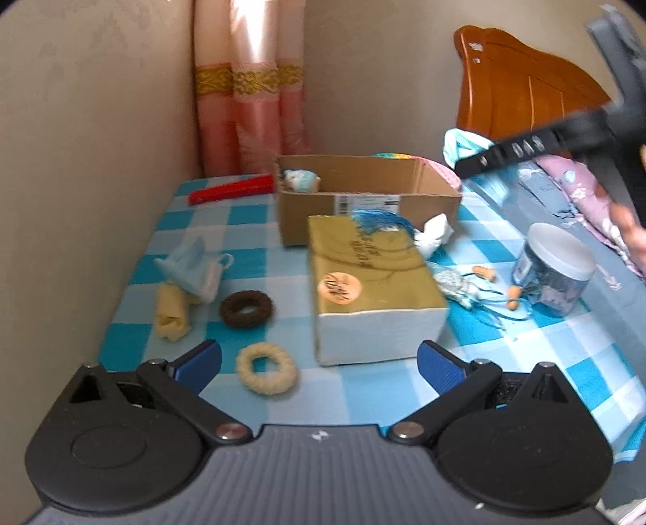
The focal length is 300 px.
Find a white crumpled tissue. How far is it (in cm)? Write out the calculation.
Position in the image: (434, 234)
Opposite edges: (424, 223), (442, 245)
Apparent size = sqrt((442 - 424)^2 + (245 - 223)^2) = 28 px
Physical size ≈ 3.3 cm
Distance from the camera = focal length * physical size / apparent size = 300 * 3.3 / 28 = 35.4 cm
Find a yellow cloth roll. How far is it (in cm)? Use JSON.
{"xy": [173, 318], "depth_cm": 23.6}
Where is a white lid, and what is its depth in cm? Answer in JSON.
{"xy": [556, 264], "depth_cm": 24.0}
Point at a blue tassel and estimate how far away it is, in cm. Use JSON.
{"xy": [379, 222], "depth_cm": 27.6}
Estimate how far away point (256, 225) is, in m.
0.39
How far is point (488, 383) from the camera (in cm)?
7.4
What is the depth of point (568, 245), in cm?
25.9
